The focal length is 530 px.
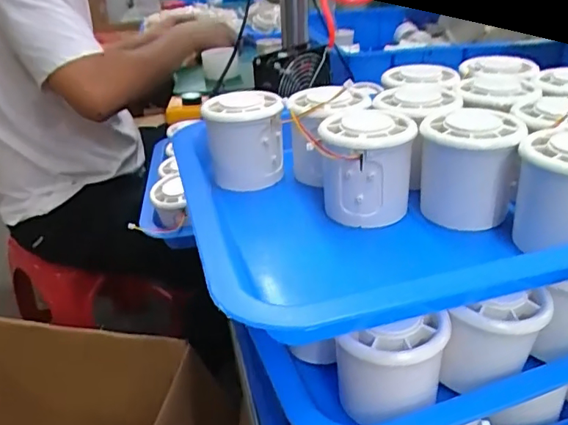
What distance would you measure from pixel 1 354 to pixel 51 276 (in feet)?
0.618

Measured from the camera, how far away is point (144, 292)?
4.956 ft

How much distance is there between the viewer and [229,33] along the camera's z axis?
3.261ft

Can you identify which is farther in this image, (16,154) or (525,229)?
(16,154)

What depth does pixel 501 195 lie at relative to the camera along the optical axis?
302 millimetres

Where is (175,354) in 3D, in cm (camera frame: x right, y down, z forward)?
(-18.4, 24.0, 89.9)

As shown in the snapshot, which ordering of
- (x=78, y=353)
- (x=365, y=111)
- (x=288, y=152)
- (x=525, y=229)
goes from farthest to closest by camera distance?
(x=78, y=353)
(x=288, y=152)
(x=365, y=111)
(x=525, y=229)

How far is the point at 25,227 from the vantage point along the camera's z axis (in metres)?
0.988

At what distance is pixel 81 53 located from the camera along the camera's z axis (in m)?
0.846

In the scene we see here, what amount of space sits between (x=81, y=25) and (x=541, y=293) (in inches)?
27.70

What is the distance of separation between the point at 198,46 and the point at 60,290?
1.954 ft

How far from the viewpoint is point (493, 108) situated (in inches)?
13.43

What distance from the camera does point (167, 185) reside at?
0.547m

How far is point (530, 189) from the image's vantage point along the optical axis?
27.9 cm

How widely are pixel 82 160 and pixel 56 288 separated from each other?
1.085ft

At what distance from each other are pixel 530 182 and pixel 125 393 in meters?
0.882

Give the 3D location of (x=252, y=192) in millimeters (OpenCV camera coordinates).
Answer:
(-23, -14, 377)

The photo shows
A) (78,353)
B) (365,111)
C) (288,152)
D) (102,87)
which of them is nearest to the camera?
(365,111)

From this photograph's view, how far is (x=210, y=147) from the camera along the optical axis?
1.240 ft

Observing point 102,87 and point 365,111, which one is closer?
point 365,111

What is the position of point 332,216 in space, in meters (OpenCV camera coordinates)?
(0.031, 0.003, 0.339)

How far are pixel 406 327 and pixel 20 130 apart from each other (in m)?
0.843

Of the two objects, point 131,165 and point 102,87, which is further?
point 131,165
